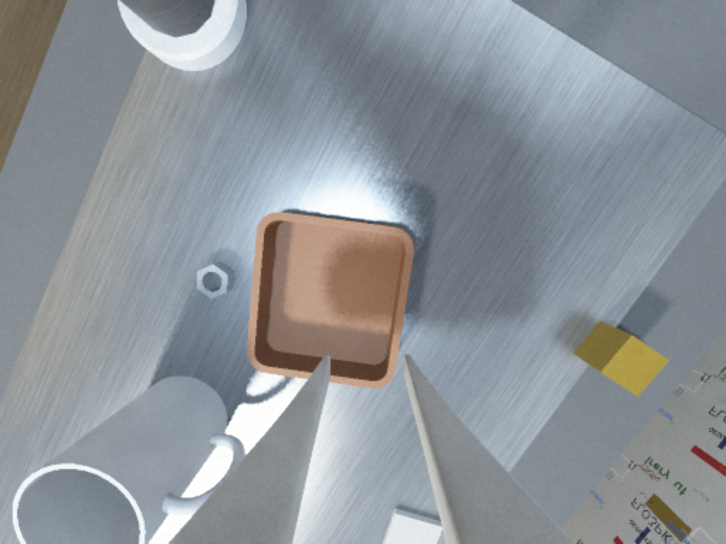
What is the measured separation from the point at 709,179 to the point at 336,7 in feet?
1.053

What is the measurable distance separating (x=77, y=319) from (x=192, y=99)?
0.221 meters

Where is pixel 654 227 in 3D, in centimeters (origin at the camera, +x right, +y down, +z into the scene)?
(23.6, -3.6, 26.8)

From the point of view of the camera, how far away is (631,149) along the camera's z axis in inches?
10.21

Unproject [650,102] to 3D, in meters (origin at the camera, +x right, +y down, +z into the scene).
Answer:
(0.221, -0.130, 0.254)

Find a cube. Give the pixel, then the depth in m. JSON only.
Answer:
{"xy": [621, 357], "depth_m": 0.249}

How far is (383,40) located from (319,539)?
0.451 metres

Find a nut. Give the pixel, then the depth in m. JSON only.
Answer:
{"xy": [207, 284], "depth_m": 0.283}

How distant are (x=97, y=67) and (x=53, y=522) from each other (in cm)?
33.6

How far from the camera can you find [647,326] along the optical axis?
281 millimetres

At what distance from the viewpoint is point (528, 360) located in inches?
11.36

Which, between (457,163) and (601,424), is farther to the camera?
(601,424)

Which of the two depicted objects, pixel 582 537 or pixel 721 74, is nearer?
pixel 721 74

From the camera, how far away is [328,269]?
28.0 centimetres

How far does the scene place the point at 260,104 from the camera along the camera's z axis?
10.43 inches

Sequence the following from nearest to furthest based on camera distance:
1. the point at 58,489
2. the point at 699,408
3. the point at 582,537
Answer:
the point at 58,489 → the point at 699,408 → the point at 582,537

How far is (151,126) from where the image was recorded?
0.271m

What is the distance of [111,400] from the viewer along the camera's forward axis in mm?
310

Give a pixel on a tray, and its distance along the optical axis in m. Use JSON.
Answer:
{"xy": [328, 298], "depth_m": 0.284}

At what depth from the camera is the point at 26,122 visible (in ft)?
0.904

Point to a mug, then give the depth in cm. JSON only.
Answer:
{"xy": [135, 461], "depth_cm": 21.0}

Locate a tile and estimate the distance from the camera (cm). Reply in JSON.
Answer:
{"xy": [411, 529], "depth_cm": 31.2}
